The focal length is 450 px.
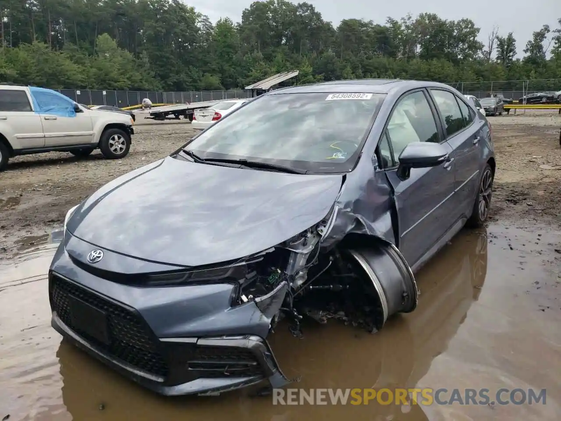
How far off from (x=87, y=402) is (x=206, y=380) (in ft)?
2.34

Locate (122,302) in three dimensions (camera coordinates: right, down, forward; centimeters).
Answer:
(-72, 42, 202)

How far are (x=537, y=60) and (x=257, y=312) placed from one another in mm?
90479

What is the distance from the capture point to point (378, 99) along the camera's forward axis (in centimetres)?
332

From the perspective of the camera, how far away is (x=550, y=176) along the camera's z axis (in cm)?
761

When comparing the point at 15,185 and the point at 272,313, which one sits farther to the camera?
the point at 15,185

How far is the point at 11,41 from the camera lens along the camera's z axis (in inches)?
3059

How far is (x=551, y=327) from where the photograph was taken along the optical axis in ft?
9.72

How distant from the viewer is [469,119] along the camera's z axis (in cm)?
462

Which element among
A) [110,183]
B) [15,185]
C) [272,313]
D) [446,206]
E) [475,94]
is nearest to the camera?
[272,313]

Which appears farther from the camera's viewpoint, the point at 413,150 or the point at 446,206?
the point at 446,206

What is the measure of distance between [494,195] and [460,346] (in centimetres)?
429

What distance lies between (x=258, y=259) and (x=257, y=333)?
34 centimetres

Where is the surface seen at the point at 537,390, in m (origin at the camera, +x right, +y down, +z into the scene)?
(1.37, 0.96, 2.38)

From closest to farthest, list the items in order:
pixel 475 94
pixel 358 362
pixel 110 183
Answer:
pixel 358 362
pixel 110 183
pixel 475 94

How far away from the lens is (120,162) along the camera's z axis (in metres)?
9.92

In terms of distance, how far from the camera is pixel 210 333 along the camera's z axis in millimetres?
2000

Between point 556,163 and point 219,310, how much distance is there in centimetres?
905

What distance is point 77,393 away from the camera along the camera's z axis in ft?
7.71

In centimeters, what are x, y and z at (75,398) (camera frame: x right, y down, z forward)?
(-106, 98, 232)

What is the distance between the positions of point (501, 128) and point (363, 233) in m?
18.4

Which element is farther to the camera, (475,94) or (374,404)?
(475,94)

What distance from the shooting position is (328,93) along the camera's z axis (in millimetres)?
3592
